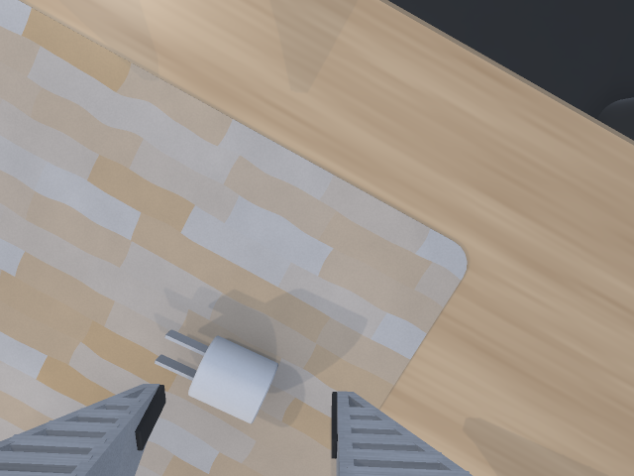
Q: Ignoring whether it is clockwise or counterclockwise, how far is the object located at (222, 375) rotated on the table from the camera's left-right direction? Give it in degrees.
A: 24
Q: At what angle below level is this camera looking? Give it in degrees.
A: 78
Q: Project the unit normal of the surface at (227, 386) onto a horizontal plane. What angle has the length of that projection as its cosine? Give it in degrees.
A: 87
